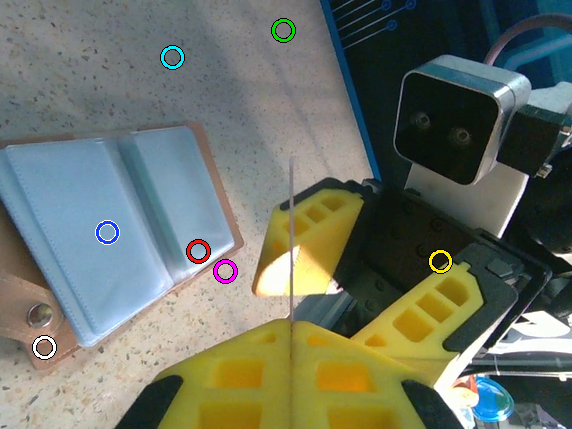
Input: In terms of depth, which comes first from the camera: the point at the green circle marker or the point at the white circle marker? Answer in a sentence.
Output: Between the point at the green circle marker and the point at the white circle marker, the lens is nearest to the point at the white circle marker.
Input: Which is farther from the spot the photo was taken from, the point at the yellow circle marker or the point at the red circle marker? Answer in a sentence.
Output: Looking at the point at the yellow circle marker and the point at the red circle marker, the one further back is the point at the red circle marker.
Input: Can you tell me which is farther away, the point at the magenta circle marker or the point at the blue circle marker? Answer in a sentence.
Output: For the point at the magenta circle marker versus the point at the blue circle marker, the deeper object is the point at the magenta circle marker.
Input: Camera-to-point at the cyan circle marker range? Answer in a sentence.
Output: The camera sees the point at the cyan circle marker at a depth of 268 millimetres.
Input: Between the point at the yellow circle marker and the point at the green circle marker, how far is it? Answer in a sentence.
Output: Going straight from the point at the green circle marker to the point at the yellow circle marker covers 393 millimetres.
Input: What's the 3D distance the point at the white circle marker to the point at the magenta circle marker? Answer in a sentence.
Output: The Euclidean distance from the point at the white circle marker to the point at the magenta circle marker measures 131 millimetres.
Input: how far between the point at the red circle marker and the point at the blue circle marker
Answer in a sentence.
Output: The Euclidean distance from the point at the red circle marker to the point at the blue circle marker measures 64 millimetres.
